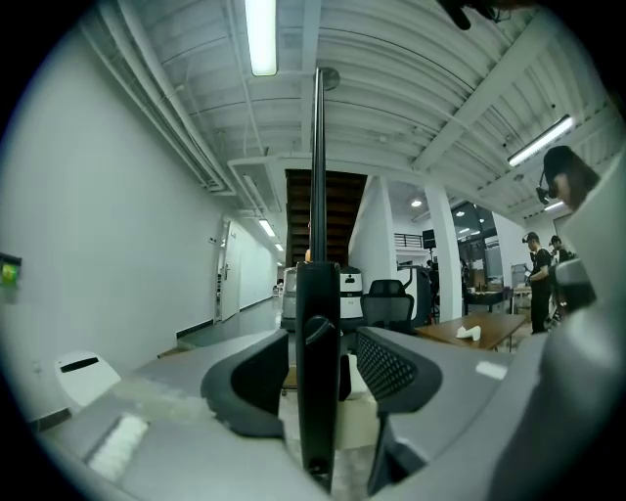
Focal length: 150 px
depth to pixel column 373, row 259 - 207.7 cm
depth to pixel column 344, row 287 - 215.1 cm
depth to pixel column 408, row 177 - 178.6 cm
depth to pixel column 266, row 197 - 264.4 cm
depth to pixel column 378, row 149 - 163.6 cm
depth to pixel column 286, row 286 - 240.4 cm
